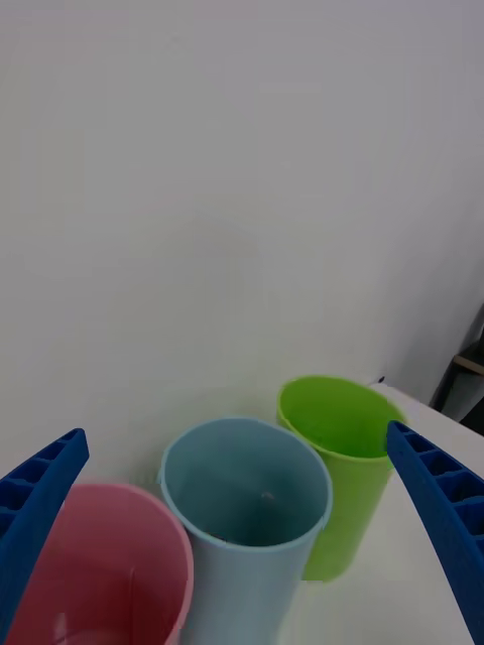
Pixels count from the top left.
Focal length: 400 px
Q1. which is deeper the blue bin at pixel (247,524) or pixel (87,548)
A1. The blue bin at pixel (247,524).

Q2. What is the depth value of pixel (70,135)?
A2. 13.0 inches.

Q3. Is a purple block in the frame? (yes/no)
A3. No.

